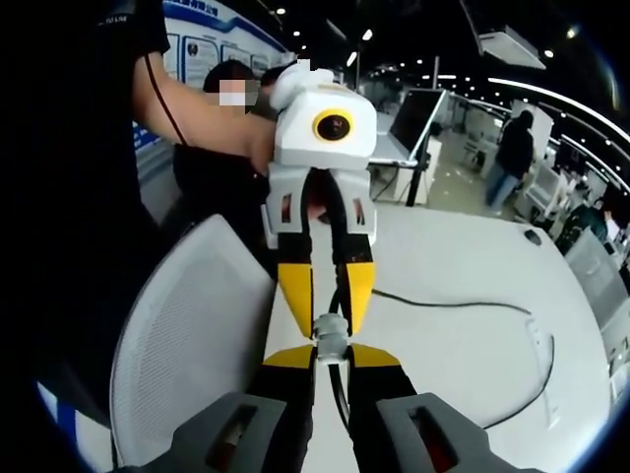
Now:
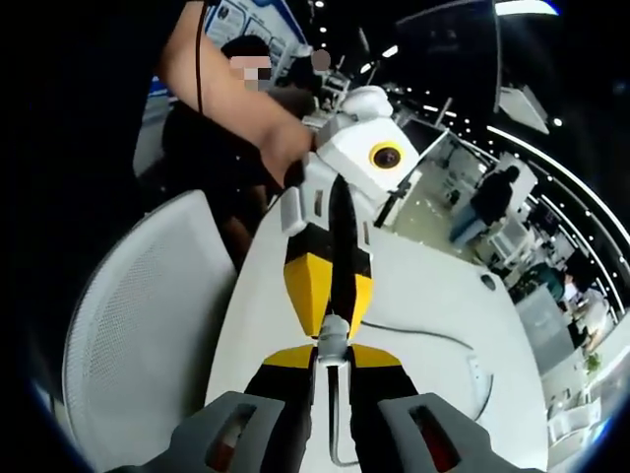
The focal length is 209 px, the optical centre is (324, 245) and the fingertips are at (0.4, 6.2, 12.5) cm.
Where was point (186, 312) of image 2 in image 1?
[230, 332]
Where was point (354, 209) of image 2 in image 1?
[340, 191]
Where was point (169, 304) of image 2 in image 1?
[211, 327]
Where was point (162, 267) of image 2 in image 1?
[197, 295]
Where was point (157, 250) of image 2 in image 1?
[187, 281]
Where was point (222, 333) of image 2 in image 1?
[267, 347]
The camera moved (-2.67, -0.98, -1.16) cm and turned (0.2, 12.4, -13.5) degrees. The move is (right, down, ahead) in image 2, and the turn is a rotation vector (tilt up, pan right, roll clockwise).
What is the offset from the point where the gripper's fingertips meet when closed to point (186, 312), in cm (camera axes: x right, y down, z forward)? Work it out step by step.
Same point in image 1: (230, 332)
Lens distortion: too large to triangulate
Depth ≈ 26.4 cm
Right of the camera ≈ -21.8 cm
Down from the camera ≈ 10.7 cm
From the fingertips = (right, down, depth) - fingertips = (-21.8, 10.7, 26.4) - (0.4, 6.2, 12.5) = (-22.2, 4.5, 13.9) cm
Between the fingers? no
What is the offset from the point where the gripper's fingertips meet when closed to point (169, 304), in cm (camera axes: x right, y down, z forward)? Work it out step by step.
Same point in image 1: (211, 327)
Lens distortion: too large to triangulate
Depth ≈ 23.4 cm
Right of the camera ≈ -22.6 cm
Down from the camera ≈ 8.6 cm
From the fingertips = (right, down, depth) - fingertips = (-22.6, 8.6, 23.4) - (0.4, 6.2, 12.5) = (-23.0, 2.4, 10.9) cm
Between the fingers? no
